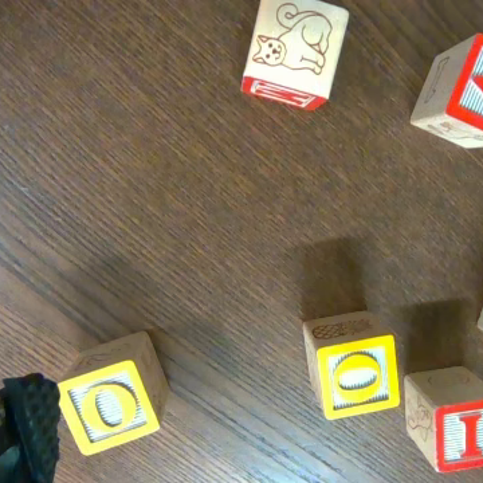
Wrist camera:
### With x increasing toward the image's left edge, which of the yellow cube at column 348, row 340 or the block at column 482, row 82 has the smaller x?
the block

### Supposing the image were spun a quarter turn four times, would the yellow cube at column 348, row 340 lie to the left or right of the block at column 482, row 82?
left

